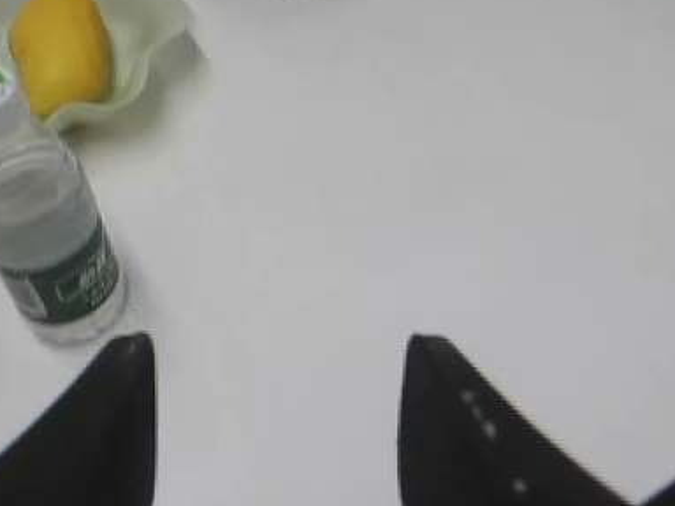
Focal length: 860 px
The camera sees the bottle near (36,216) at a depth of 38.3 cm.
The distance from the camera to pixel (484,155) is 53.9 cm.
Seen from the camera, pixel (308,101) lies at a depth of 57.2 cm.
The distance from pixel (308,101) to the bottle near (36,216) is 23.8 cm.
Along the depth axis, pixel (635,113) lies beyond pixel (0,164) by 19.2 cm.
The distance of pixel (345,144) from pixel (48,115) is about 19.1 cm.
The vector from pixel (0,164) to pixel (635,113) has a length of 38.6 cm.
